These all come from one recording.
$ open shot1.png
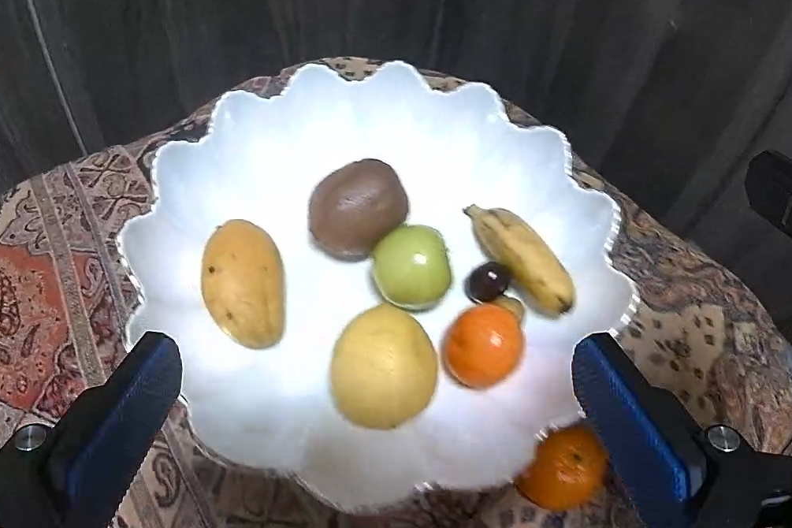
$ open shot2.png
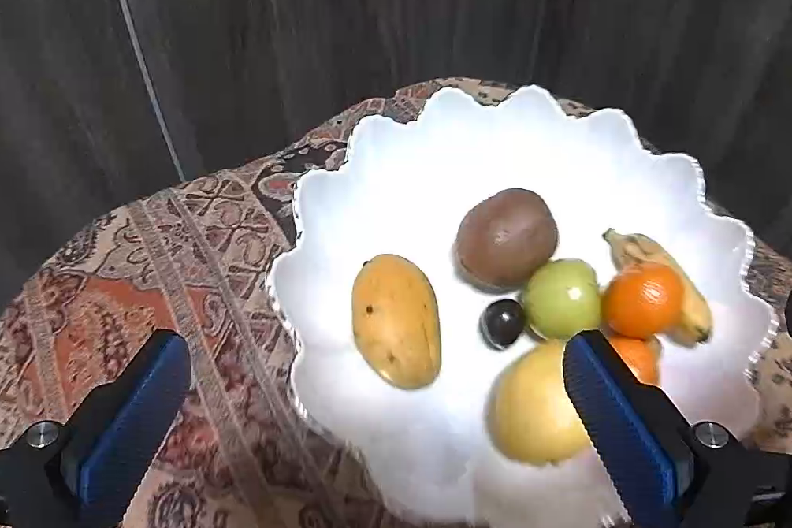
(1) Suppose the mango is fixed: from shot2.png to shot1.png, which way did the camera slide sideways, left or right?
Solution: Right.
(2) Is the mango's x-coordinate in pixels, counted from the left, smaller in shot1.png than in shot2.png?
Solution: Yes.
